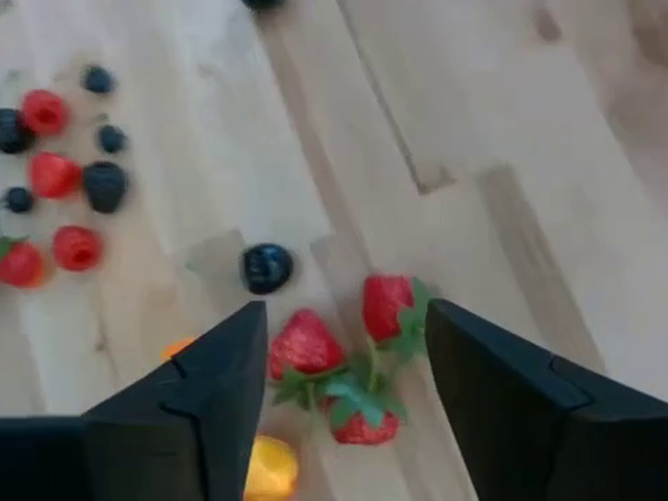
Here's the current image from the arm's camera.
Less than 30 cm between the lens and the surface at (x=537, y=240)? Yes.
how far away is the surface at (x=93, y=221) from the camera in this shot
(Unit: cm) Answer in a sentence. Measured from the camera, the surface at (x=93, y=221) is 24 cm away.
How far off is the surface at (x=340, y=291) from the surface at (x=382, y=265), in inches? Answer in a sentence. Taking depth into account, the surface at (x=382, y=265) and the surface at (x=340, y=291) are 1 in apart.
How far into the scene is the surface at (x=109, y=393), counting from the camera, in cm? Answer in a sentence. The z-distance from the camera to the surface at (x=109, y=393) is 23 cm.
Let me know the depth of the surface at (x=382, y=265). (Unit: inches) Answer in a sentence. In camera coordinates, the surface at (x=382, y=265) has a depth of 9 in.
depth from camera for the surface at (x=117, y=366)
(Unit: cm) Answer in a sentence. Along the camera's viewing axis, the surface at (x=117, y=366) is 23 cm out.
